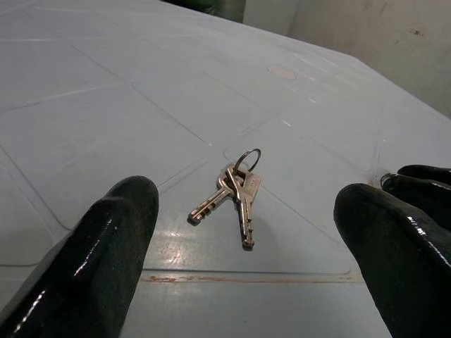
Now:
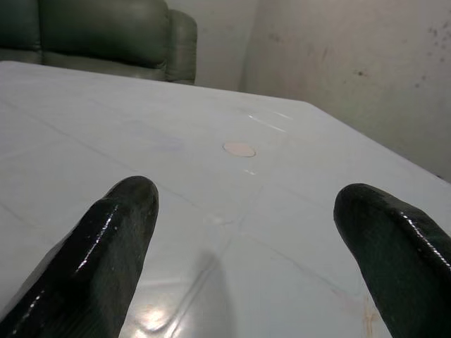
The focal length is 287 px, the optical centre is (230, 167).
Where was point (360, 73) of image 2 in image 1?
[416, 32]
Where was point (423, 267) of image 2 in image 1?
on the gripper
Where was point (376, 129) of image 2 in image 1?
[421, 92]
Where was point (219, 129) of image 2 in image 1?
[264, 57]
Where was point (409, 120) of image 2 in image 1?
out of view
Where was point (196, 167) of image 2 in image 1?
[243, 75]
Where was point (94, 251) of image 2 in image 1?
on the gripper
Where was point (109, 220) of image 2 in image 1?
on the gripper
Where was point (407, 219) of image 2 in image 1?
on the gripper
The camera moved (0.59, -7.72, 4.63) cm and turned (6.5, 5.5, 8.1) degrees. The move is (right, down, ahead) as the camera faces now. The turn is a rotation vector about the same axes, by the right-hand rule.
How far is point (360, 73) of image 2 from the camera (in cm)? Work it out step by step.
Same point in image 1: (416, 32)
Lens distortion: small
Corrected for the turn = (416, 32) rotated by (-6.5, -5.5, -8.1) degrees = (355, 55)
Disparity in y = 55 − 73 = -18 px
Pixels from centre = 55 − 167 = -112 px
Depth = (focal length × move down − pixels from centre × move ahead) ÷ disparity = (287 × (-7.72) − (-112) × 4.63) ÷ (-18) = (-2215.64 − (-518.56)) ÷ (-18) = -1697.08 ÷ (-18) = 94.3 cm
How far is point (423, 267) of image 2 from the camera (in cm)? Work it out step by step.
Same point in image 1: it moves with the camera, so can't triangulate
Depth ≈ 6.2 cm
